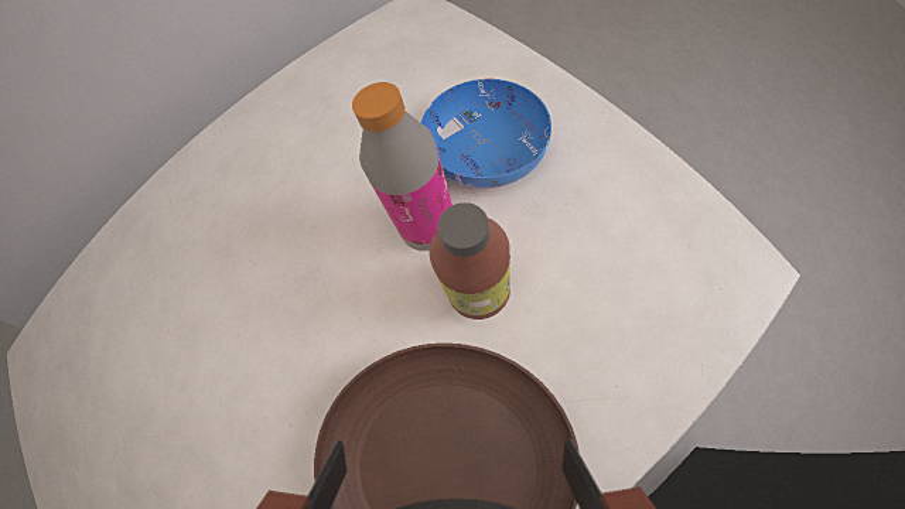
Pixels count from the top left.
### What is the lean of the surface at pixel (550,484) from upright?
64 deg

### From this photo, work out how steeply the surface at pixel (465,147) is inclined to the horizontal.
0 deg

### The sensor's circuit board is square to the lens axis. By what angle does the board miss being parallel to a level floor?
24 deg

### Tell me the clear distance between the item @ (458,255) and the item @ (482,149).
6 cm

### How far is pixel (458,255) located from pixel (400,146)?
8 cm

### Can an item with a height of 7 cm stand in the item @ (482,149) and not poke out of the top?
no

